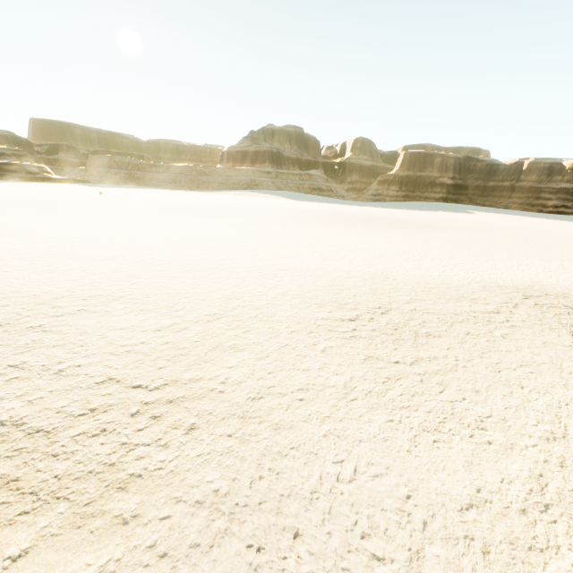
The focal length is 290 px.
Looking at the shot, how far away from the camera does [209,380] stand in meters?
3.81

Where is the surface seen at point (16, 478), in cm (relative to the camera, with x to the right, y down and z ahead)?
(-229, 163, 243)

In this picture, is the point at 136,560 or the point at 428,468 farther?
the point at 428,468

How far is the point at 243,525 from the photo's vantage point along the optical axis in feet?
7.20

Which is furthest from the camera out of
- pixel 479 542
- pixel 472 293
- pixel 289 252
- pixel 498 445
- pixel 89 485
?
pixel 289 252

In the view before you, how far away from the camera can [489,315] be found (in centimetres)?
656

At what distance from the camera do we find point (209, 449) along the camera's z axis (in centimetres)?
280

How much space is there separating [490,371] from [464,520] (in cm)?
275

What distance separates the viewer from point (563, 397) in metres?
3.91

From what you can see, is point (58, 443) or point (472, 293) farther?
point (472, 293)

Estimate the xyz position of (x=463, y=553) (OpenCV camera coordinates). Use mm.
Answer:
(1297, 1960, 2102)

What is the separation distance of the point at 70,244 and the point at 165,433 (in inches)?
431

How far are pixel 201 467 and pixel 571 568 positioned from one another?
2896 mm

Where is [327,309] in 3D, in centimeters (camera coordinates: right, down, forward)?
(90, 51, 635)

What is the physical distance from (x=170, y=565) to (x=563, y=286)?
40.6ft

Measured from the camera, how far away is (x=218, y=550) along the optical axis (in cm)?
204

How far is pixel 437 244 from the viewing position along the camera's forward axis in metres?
16.3

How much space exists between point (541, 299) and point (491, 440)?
692cm

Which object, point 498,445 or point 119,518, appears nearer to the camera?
point 119,518

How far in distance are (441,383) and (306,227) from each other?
56.2 ft

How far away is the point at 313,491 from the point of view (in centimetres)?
248

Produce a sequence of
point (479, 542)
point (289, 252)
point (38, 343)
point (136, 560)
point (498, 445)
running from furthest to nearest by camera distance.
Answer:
point (289, 252)
point (38, 343)
point (498, 445)
point (479, 542)
point (136, 560)

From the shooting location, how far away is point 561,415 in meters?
3.55
